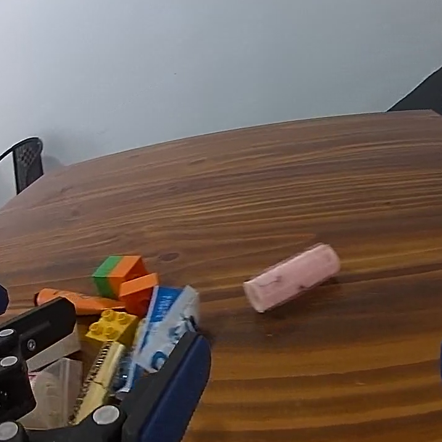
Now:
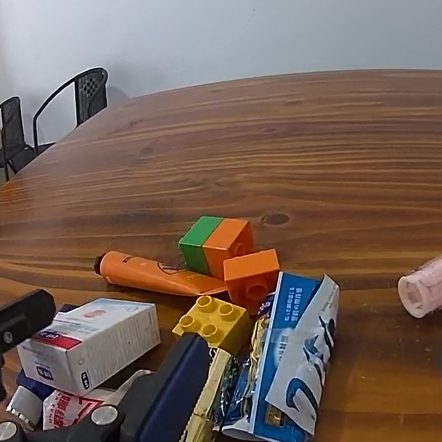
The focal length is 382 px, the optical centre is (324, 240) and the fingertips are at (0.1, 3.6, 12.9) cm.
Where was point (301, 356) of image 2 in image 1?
[165, 339]
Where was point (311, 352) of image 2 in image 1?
[173, 336]
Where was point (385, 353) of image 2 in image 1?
[236, 340]
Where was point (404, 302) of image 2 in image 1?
[251, 302]
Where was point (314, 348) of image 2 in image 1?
[176, 334]
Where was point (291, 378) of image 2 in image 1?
[155, 351]
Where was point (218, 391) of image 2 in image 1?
[114, 370]
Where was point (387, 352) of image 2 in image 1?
[238, 339]
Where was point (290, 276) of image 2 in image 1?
[163, 288]
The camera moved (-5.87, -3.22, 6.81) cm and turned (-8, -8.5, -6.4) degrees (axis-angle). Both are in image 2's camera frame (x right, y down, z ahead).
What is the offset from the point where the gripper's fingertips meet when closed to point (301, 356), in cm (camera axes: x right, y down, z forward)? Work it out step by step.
Same point in image 1: (165, 339)
Lens distortion: large, but it mostly cancels out here
With the camera's turn undone = (165, 339) rotated by (8, 8.5, 6.4) degrees = (224, 266)
Parallax in y = 266 - 356 = -90 px
Pixels from centre = 266 - 240 = 26 px
Depth = (focal length × move down - pixels from centre × move ahead) / parallax = (382 × (-3.22) - 26 × 6.81) / (-90) = (-1230.04 - 177.06) / (-90) = -1407.1 / (-90) = 15.6 cm
Right of the camera = (x - centre x) × depth / focal length = (301 - 324) × 15.6 / 382 = -0.9 cm
Down from the camera = (y - centre y) × depth / focal length = (356 - 240) × 15.6 / 382 = 4.7 cm
Offset = (right, down, depth) - fingertips = (-0.9, 4.7, 15.6) - (0.1, 3.6, 12.9) = (-1.0, 1.1, 2.7) cm
Is that point where the fingertips would close? no
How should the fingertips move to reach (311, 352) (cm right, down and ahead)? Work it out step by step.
Same point in image 1: (173, 336)
Lens distortion: large, but it mostly cancels out here
With the camera's turn undone = (173, 336) rotated by (8, 8.5, 6.4) degrees = (232, 265)
Parallax in y = 265 - 352 = -87 px
Pixels from centre = 265 - 240 = 25 px
Depth = (focal length × move down - pixels from centre × move ahead) / parallax = (382 × (-3.22) - 25 × 6.81) / (-87) = (-1230.04 - 170.25) / (-87) = -1400.29 / (-87) = 16.1 cm
Right of the camera = (x - centre x) × depth / focal length = (311 - 324) × 16.1 / 382 = -0.5 cm
Down from the camera = (y - centre y) × depth / focal length = (352 - 240) × 16.1 / 382 = 4.7 cm
Offset = (right, down, depth) - fingertips = (-0.5, 4.7, 16.1) - (0.1, 3.6, 12.9) = (-0.6, 1.1, 3.2) cm
Is that point where the fingertips would close? no
